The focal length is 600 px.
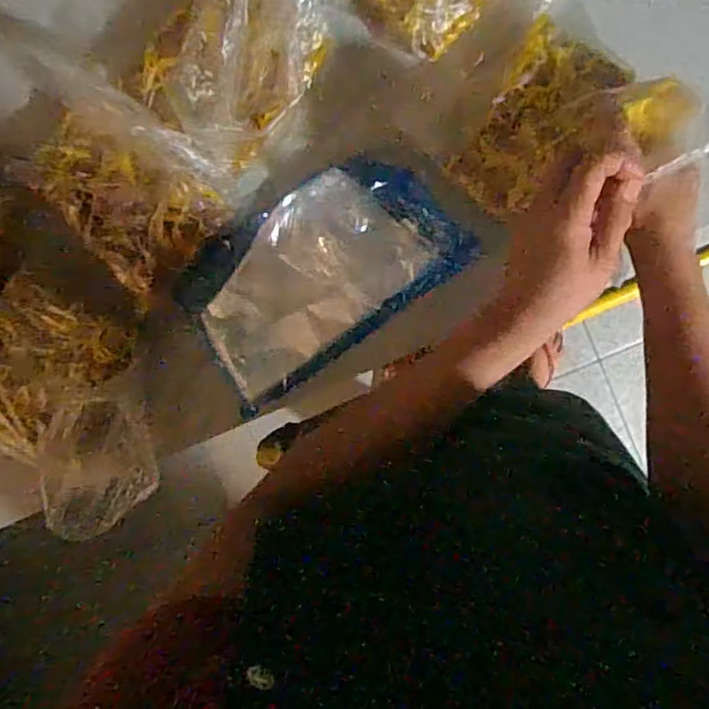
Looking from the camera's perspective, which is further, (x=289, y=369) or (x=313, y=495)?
(x=289, y=369)

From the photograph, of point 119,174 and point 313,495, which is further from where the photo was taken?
point 119,174

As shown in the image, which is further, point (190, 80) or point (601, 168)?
point (190, 80)

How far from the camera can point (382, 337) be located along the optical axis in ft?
1.72

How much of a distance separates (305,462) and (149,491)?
0.19 metres

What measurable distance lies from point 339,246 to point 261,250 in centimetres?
6.9

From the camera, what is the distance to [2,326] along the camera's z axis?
0.53 metres

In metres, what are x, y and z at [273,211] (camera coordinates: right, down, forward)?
(-0.069, -0.122, 0.519)

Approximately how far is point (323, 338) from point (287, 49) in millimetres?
229

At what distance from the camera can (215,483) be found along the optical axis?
21.72 inches

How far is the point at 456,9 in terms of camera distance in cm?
45.7

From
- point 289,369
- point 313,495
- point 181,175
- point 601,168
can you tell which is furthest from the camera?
point 289,369

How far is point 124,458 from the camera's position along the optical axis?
1.760 feet

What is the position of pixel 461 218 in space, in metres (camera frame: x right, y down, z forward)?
(0.088, -0.112, 0.495)

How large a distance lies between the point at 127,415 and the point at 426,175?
0.33m

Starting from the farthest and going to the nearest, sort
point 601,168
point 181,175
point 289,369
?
1. point 289,369
2. point 181,175
3. point 601,168

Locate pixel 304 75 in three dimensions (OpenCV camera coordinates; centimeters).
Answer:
(-4.0, -22.2, 48.3)

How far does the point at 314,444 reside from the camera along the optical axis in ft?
1.44

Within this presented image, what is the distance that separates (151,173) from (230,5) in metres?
0.14

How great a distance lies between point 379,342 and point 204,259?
167 millimetres

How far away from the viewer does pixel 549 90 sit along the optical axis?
1.513ft

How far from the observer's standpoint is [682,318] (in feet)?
1.31

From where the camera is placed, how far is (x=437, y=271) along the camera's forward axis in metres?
0.51
